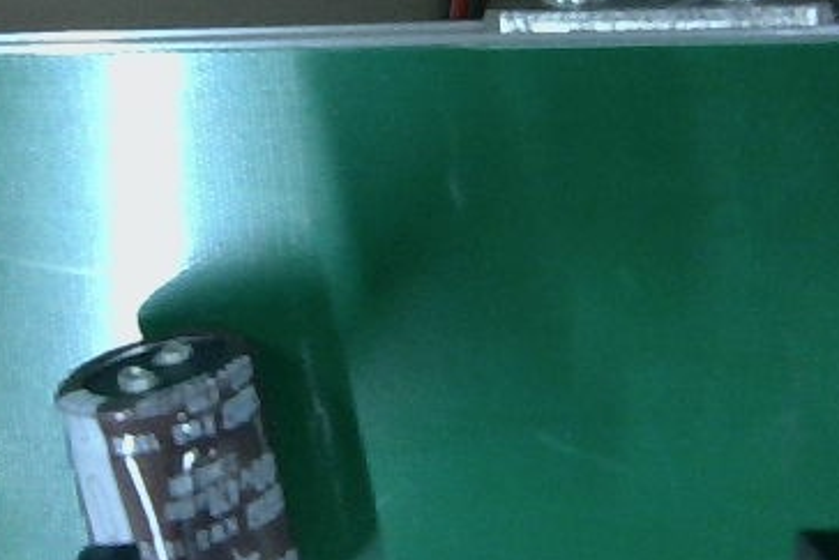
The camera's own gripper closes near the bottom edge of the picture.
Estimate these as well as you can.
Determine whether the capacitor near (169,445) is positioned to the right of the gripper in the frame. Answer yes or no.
no
